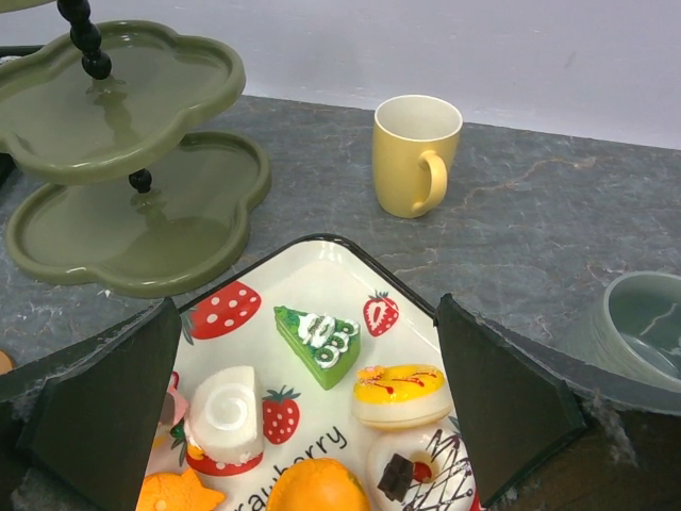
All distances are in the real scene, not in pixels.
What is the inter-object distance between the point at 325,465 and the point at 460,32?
510mm

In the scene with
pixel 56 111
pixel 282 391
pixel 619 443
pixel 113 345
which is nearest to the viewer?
pixel 619 443

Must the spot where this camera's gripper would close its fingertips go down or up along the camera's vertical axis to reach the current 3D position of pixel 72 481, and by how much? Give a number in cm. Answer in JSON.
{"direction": "down", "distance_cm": 2.4}

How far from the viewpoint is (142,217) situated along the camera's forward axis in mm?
471

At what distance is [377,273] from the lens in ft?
1.38

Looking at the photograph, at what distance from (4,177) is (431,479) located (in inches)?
21.98

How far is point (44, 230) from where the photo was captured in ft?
1.49

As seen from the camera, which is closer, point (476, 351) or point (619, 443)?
point (619, 443)

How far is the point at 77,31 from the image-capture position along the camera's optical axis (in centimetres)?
35.2

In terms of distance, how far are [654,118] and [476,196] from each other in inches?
10.47

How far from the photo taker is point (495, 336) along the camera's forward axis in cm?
10.8

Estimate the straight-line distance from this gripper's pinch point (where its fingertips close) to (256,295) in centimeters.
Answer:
26.7

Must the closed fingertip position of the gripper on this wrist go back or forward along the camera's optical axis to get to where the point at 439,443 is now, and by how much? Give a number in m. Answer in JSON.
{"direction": "forward", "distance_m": 0.145}

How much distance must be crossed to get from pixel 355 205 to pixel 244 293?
162 millimetres

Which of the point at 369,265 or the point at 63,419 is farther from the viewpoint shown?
the point at 369,265

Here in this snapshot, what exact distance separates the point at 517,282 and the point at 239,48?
0.49 m

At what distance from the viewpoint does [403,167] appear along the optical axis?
0.43 m

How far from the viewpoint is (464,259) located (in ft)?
1.47

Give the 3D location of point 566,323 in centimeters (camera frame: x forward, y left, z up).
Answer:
(40.0, -19.1, -5.7)

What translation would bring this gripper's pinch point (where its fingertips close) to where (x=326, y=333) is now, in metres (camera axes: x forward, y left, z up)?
(0.190, 0.000, -0.040)

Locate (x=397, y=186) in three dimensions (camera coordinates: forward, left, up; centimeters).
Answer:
(44.8, -5.4, 6.6)

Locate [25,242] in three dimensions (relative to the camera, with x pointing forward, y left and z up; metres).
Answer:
(0.441, 0.318, 0.013)

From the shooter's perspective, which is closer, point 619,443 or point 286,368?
point 619,443

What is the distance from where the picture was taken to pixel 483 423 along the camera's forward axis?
4.41 inches

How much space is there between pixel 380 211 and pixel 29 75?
0.36 metres

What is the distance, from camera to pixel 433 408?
0.937 feet

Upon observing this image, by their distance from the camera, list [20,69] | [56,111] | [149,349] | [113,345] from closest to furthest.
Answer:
[113,345] < [149,349] < [56,111] < [20,69]
